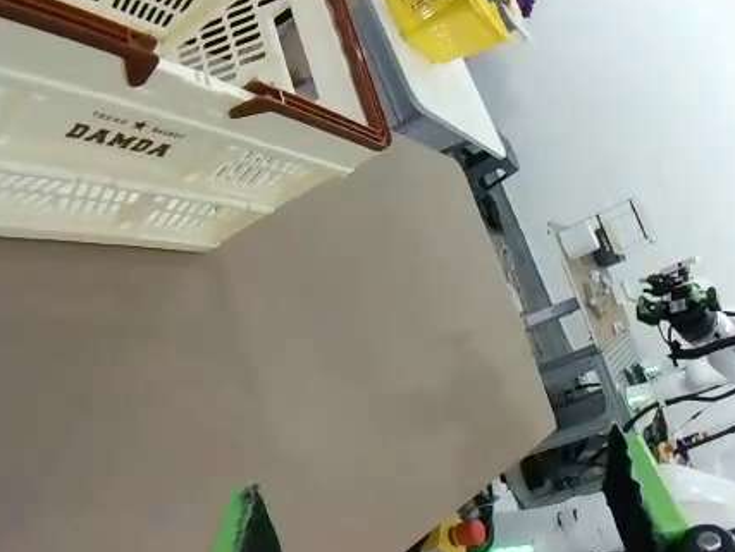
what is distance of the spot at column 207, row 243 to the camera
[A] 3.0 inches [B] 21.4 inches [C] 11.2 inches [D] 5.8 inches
B

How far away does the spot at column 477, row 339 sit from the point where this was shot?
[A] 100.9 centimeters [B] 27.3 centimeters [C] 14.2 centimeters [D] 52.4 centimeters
A

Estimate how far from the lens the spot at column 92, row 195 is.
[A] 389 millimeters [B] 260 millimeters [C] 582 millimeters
A

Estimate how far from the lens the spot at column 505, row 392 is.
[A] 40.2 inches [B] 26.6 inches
A

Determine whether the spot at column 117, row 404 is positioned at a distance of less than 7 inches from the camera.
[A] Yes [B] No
B

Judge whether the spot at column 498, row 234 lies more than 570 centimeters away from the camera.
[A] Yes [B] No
B

